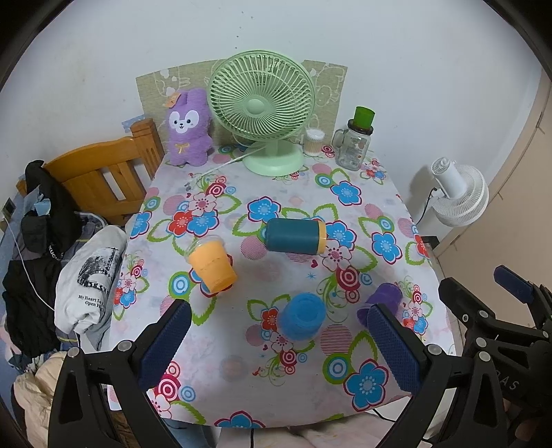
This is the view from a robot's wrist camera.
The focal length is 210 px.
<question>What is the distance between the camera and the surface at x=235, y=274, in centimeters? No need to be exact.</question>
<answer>about 36 cm</answer>
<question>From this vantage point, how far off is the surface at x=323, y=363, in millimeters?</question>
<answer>about 303 mm</answer>
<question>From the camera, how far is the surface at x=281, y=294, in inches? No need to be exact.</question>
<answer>about 15 in</answer>
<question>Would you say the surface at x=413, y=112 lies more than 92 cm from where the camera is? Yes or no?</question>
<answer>no</answer>
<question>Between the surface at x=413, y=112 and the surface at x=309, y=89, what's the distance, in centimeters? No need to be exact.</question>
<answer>about 50 cm</answer>
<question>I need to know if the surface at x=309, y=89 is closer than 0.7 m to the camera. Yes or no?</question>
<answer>yes</answer>
